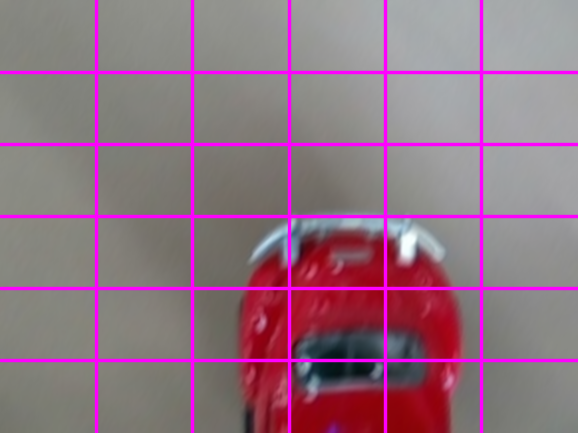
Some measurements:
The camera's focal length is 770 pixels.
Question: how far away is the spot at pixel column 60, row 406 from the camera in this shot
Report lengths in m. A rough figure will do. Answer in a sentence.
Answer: Along the camera's viewing axis, the spot at pixel column 60, row 406 is 0.34 metres out.

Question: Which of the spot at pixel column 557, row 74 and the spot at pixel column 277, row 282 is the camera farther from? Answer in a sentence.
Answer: Of the spot at pixel column 557, row 74 and the spot at pixel column 277, row 282, the one farther from the camera is the spot at pixel column 557, row 74.

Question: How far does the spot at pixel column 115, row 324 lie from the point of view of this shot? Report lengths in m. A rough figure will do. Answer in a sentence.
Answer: From the viewpoint of this photo, the spot at pixel column 115, row 324 is 0.33 metres away.

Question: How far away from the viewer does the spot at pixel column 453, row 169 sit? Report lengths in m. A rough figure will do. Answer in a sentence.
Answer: The spot at pixel column 453, row 169 sits 0.30 metres from the camera.

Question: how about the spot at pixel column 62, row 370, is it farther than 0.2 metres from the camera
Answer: Yes

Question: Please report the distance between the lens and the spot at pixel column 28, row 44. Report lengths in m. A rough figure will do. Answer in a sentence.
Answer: The spot at pixel column 28, row 44 appears at a camera distance of 0.31 metres.

